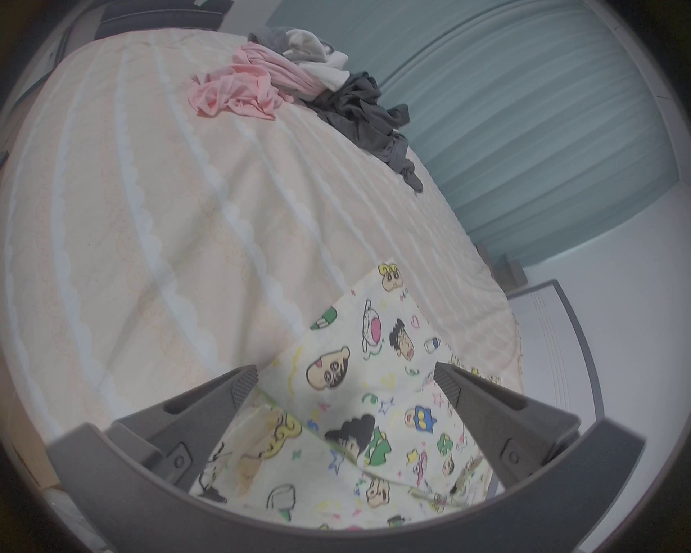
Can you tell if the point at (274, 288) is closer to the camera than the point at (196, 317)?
No
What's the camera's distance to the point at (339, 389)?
About 15.3 cm
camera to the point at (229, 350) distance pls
About 11.5 cm
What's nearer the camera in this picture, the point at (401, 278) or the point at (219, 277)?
The point at (219, 277)
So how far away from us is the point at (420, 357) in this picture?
About 25.1 cm
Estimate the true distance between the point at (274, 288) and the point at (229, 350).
About 6.2 cm
